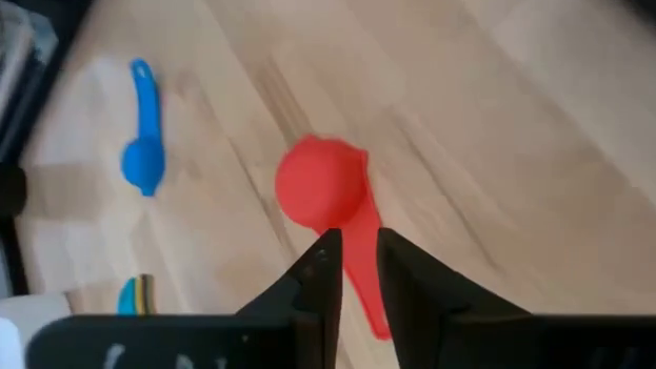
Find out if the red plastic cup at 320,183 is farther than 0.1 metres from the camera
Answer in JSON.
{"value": true}
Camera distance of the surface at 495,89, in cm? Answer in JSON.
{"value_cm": 17.4}
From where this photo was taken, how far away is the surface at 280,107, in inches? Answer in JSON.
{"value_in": 10.0}
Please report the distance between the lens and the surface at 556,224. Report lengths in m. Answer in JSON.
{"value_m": 0.158}
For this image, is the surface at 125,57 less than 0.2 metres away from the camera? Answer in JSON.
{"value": false}
